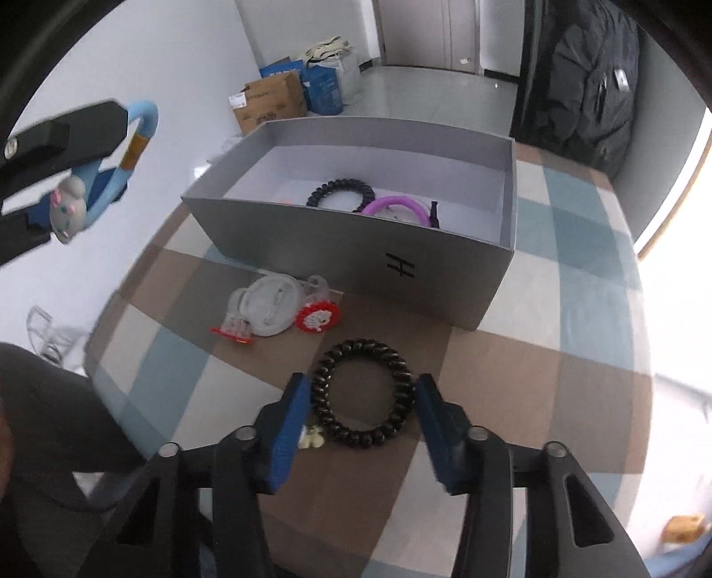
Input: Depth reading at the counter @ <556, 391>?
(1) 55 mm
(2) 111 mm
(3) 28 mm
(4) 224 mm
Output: (2)
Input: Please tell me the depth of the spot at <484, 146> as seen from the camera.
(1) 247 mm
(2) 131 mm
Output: (2)
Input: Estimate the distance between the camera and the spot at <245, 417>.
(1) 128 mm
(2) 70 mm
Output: (1)
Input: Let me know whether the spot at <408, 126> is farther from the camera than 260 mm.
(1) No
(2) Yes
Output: (1)
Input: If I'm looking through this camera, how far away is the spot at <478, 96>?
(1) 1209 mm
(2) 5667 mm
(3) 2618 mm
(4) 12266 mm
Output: (1)
